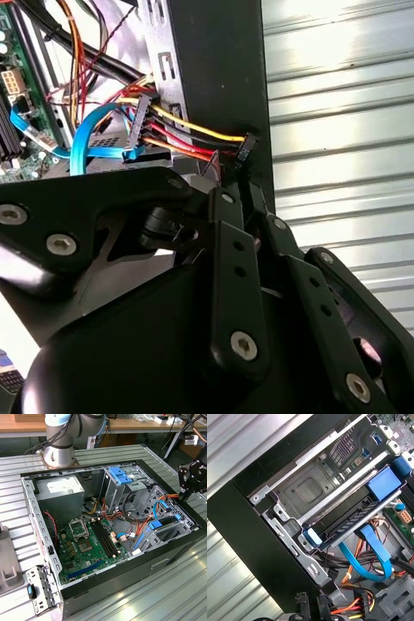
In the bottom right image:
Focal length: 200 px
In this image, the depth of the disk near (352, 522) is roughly 20.1 cm.
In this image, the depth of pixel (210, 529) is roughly 34.0 cm.
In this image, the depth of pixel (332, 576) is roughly 29.0 cm.
